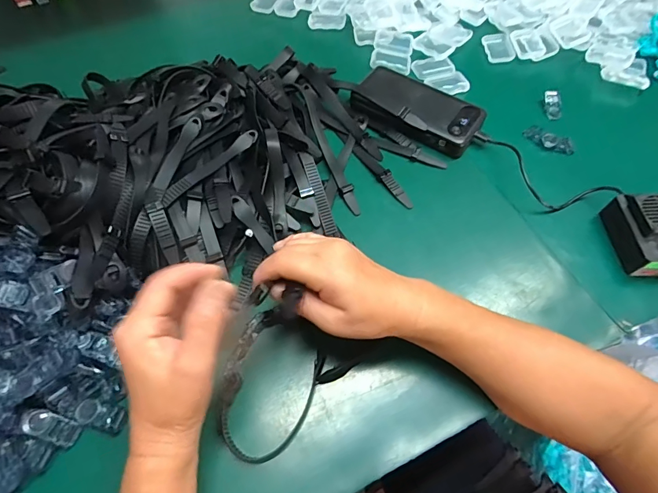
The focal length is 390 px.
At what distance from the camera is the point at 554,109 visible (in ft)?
1.63

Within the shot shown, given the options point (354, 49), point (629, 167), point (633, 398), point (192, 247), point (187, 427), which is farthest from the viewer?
point (629, 167)

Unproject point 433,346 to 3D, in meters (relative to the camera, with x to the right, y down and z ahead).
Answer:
(0.081, 0.077, 0.308)

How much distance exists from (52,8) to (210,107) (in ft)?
1.56

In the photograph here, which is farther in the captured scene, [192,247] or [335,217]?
[335,217]

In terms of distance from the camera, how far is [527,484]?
16.88 inches

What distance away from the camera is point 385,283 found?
0.30m

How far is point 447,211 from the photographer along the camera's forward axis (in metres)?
0.42

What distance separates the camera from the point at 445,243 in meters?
0.41

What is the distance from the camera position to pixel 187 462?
0.25m

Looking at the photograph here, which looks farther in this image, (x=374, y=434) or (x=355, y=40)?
(x=355, y=40)

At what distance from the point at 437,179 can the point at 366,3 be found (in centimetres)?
31.9

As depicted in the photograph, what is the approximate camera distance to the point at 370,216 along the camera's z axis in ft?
1.39

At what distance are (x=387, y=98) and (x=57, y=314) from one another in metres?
0.41

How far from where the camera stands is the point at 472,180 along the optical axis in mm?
448

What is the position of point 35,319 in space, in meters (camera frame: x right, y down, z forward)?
(-0.227, 0.056, 0.307)

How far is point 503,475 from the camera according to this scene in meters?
0.42

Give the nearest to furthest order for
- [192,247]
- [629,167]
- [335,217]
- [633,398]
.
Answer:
[633,398] → [192,247] → [335,217] → [629,167]

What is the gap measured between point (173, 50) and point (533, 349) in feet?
2.00

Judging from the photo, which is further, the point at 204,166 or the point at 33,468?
the point at 204,166

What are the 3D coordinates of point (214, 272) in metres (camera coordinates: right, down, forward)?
(-0.082, 0.018, 0.283)

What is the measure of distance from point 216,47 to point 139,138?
286mm

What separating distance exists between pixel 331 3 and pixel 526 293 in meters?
0.52
